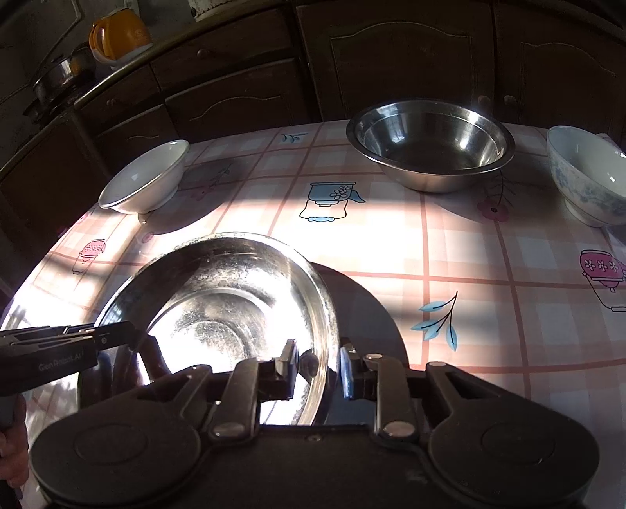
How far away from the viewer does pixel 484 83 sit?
0.404 meters

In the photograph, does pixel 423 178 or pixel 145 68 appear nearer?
pixel 423 178

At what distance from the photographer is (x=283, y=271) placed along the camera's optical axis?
0.185 metres

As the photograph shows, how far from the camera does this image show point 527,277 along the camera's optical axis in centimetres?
17.8

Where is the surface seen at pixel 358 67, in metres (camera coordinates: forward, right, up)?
(0.462, 0.088, 0.406)

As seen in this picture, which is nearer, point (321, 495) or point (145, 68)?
point (321, 495)

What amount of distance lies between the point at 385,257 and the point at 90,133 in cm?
106.4

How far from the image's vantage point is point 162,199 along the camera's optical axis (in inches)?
13.59

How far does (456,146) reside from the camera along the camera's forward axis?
0.271 metres

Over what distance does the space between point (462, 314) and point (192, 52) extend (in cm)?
72.4

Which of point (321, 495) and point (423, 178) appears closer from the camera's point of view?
point (321, 495)

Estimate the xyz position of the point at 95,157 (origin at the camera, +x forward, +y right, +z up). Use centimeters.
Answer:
(75.9, -77.9, 42.0)

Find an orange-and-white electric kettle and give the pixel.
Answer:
(117, 35)

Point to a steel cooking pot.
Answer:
(62, 74)

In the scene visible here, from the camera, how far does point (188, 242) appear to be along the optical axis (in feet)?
0.683

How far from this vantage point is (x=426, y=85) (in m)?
0.451

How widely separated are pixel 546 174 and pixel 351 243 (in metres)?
0.256

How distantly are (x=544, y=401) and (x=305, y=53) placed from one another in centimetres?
65.6

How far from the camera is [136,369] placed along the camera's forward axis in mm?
177
